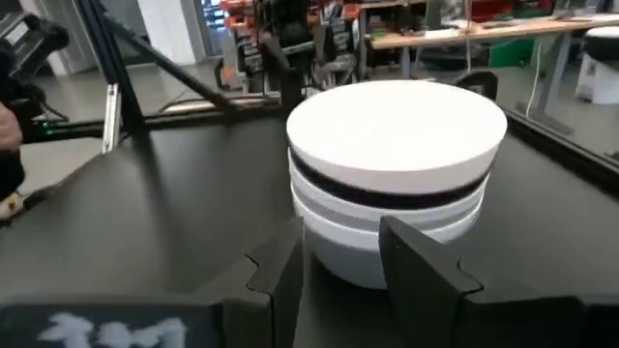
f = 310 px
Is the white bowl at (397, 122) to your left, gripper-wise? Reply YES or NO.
NO
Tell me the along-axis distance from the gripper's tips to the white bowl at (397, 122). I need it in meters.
About 0.121 m
